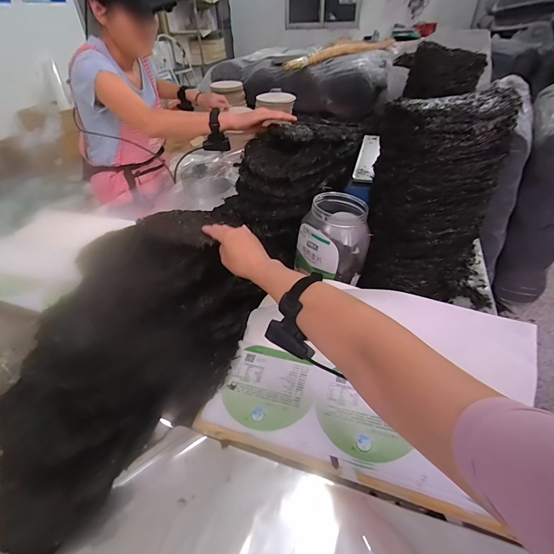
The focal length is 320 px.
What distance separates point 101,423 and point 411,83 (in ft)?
3.973

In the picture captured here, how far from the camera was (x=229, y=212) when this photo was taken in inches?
27.34

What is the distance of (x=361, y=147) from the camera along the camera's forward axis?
0.954m

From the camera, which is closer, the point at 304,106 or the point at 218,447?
the point at 218,447

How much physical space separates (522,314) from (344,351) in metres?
1.689

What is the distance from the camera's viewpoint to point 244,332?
0.581m

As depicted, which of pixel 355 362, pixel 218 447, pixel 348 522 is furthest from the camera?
pixel 218 447

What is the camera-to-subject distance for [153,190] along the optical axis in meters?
1.228

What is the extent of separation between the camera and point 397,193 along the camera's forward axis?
55.8cm

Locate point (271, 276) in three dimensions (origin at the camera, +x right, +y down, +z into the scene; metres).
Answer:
(-0.007, -0.001, 0.463)

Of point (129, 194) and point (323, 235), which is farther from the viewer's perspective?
point (129, 194)

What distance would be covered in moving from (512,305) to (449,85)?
1149mm

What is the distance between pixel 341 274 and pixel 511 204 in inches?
42.48

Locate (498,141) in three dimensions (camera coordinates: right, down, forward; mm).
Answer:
(328, -201, 479)

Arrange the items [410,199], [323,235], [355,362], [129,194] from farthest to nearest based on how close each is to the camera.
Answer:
[129,194]
[323,235]
[410,199]
[355,362]

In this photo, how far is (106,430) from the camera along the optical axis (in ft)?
1.497

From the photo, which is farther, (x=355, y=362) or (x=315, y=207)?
(x=315, y=207)

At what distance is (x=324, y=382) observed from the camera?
1.729ft

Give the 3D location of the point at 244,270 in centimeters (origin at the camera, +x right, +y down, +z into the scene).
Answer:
(-4.9, -1.0, 48.5)

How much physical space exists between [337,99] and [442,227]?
45.03 inches

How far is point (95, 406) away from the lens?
476 mm

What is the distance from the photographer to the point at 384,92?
1.354 metres

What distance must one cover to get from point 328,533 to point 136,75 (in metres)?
1.279
